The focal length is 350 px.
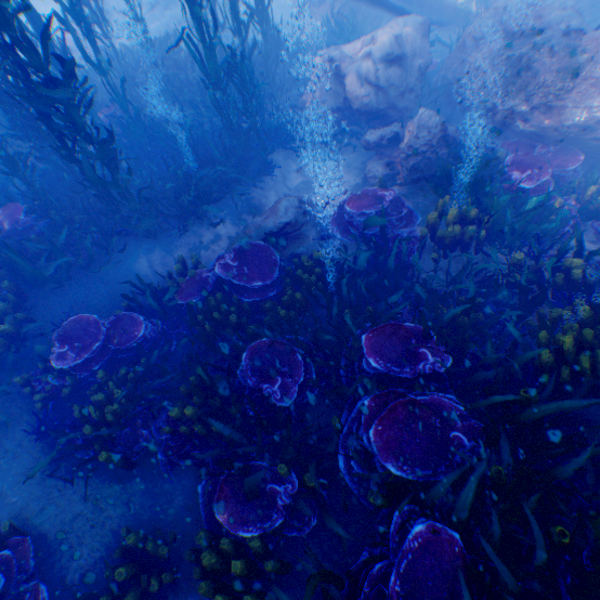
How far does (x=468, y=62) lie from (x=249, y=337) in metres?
9.27

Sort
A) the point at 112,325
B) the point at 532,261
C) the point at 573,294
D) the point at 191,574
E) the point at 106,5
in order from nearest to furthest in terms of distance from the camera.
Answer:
the point at 191,574, the point at 573,294, the point at 532,261, the point at 112,325, the point at 106,5

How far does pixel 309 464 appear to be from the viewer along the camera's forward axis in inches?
179

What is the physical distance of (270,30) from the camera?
11.2m

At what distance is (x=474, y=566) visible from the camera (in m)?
2.91

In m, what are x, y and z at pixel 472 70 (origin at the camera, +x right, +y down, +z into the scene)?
(4.41, -5.82, 9.11)

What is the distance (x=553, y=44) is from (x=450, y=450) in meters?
8.88

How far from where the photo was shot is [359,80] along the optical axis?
866 centimetres

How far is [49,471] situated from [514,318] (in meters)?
7.51

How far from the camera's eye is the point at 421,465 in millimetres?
3243

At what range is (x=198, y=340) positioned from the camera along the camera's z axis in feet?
20.4

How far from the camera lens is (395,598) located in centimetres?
251

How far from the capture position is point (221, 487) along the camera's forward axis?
4.19 m

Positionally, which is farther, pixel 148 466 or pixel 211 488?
pixel 148 466

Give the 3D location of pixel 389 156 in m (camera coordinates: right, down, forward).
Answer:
(2.17, -3.46, 8.58)

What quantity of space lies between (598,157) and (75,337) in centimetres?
1115

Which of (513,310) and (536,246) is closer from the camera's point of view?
(513,310)

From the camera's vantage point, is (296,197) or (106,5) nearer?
(296,197)

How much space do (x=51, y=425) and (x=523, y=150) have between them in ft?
36.4

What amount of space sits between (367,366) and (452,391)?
108cm

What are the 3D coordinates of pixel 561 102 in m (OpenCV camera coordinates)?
(5.34, -4.01, 7.23)

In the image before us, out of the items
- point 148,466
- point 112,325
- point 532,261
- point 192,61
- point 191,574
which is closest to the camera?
point 191,574

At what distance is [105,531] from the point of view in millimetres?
4670
